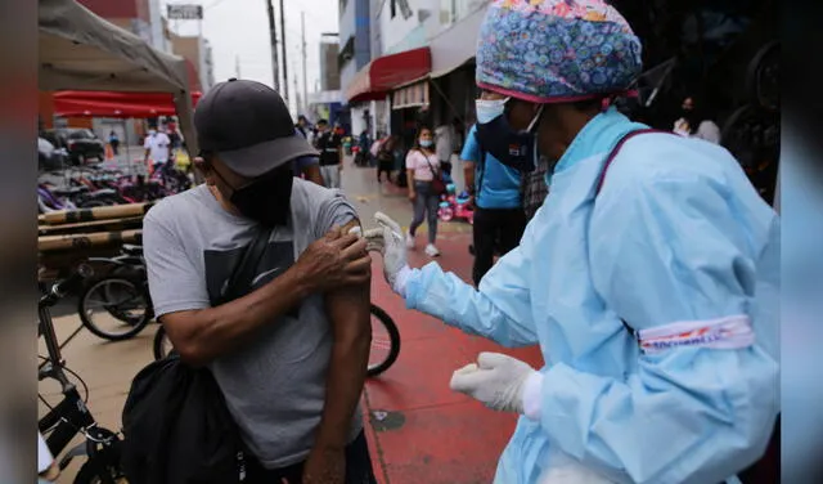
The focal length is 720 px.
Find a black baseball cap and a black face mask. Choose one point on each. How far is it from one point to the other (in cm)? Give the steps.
Black baseball cap: at (248, 128), depth ≈ 144.6 cm
Black face mask: at (266, 197), depth ≈ 150.8 cm
Difference in the image plane ≈ 13.8 cm
Depth difference = 150.8 - 144.6 = 6.2 cm
Straight-line distance = √(difference in the image plane² + depth difference²) = √(13.8² + 6.2²) = 15.1 cm
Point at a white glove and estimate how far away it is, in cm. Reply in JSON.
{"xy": [494, 381], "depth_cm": 133.1}
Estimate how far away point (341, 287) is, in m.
1.50
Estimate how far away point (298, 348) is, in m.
1.51
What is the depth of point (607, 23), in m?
1.29
